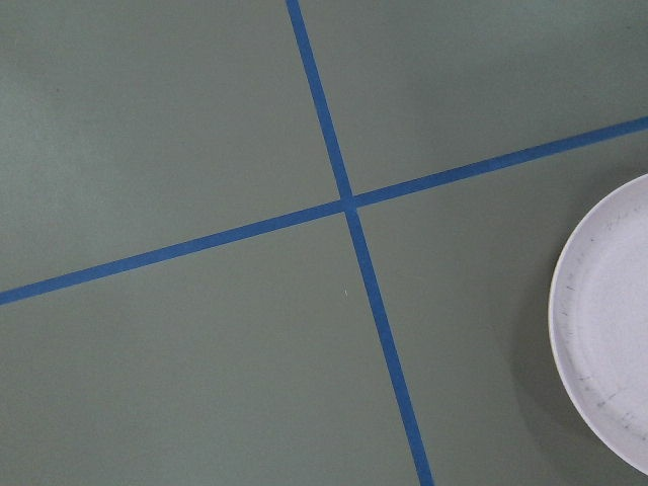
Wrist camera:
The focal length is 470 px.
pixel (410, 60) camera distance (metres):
0.385
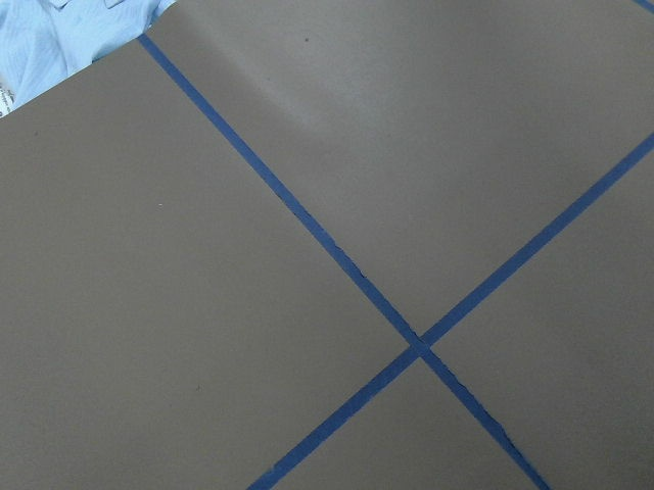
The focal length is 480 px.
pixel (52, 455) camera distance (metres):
0.331
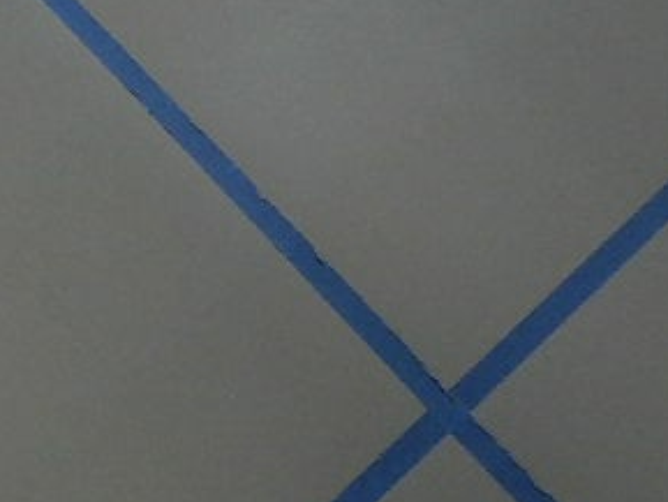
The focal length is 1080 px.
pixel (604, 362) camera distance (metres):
0.375
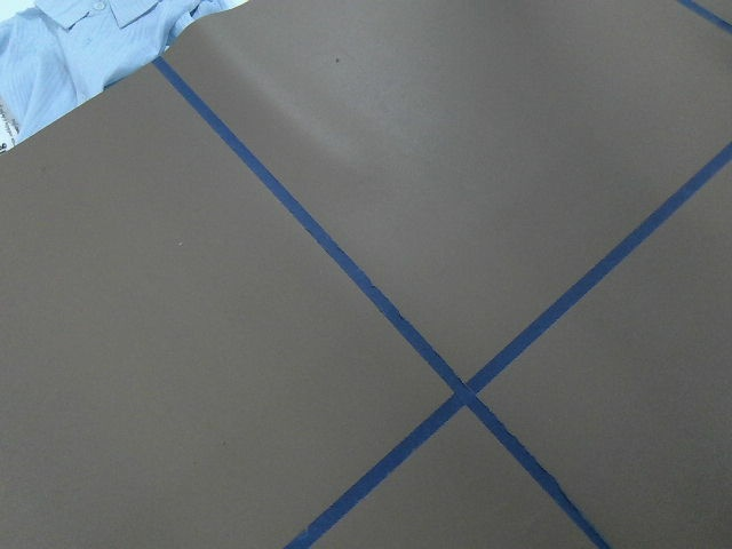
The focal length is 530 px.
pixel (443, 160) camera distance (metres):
0.426
